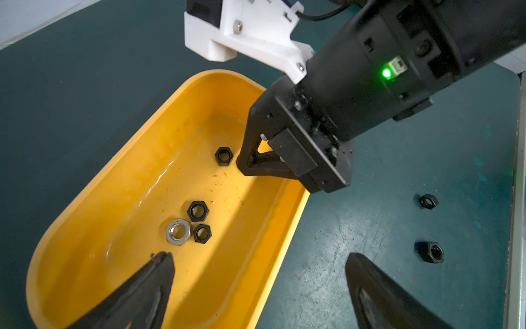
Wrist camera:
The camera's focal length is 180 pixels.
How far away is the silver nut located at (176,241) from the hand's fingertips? 13.2 cm away.
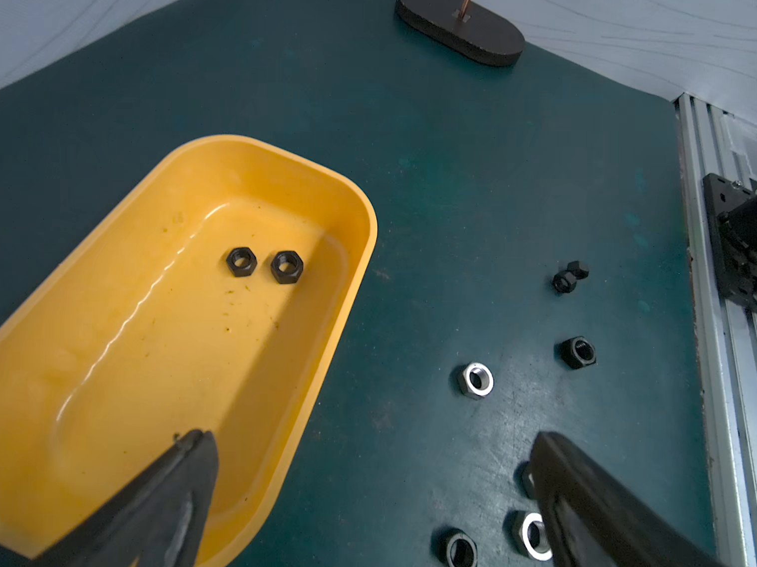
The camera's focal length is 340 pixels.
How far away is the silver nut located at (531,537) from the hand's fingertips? 20.8 cm away.
